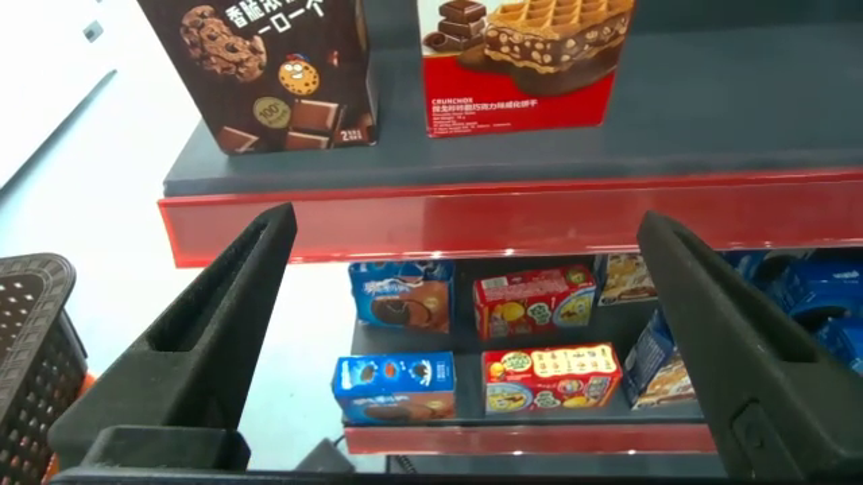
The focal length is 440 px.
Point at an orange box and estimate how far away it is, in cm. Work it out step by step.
Location: (558, 376)
Edges: (484, 383), (621, 373)
Span in pixels = √((621 − 484)² + (383 − 373)²) = 137 px
Real span ≈ 14.4 cm
Depth = focal length × real span ÷ span in pixels = 440 × 14.4 ÷ 137 = 46.2 cm
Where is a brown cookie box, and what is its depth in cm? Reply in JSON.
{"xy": [232, 39], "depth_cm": 19.3}
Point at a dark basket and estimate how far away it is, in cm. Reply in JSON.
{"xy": [43, 364], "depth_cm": 25.8}
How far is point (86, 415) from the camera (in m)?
0.067
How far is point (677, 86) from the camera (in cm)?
25.8
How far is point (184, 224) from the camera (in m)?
0.233
